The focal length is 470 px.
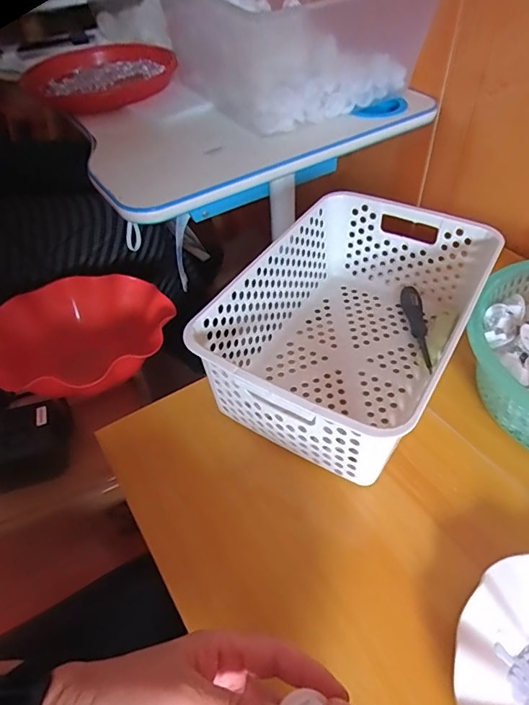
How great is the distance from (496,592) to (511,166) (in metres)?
0.551

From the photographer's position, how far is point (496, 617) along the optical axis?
335mm

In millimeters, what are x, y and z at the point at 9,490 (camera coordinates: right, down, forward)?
(-275, 149, 503)

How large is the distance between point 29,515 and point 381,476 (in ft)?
1.185

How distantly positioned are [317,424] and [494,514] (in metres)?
0.180

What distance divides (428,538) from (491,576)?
5.7 cm

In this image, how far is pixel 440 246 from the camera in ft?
1.758

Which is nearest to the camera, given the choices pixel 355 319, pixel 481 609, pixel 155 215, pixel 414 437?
pixel 481 609

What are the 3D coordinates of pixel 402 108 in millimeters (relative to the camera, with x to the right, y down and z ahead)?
(198, -350, 670)

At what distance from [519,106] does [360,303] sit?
0.328 meters

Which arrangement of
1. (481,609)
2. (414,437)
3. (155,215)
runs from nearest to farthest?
(481,609)
(414,437)
(155,215)

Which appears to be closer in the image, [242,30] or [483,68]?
[242,30]

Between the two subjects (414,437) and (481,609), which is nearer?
(481,609)

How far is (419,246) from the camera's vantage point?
55.6 cm

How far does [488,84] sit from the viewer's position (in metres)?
0.616

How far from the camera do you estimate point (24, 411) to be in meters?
0.526

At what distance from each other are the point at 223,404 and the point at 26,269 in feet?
1.335

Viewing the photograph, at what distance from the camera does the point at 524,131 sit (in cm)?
61.0

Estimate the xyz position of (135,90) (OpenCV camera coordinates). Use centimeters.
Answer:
(-20.1, -40.7, 72.5)

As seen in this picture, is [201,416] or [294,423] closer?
[294,423]

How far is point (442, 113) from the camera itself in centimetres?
68.6

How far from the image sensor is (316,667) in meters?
0.260

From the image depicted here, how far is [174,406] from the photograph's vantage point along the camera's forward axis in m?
0.486
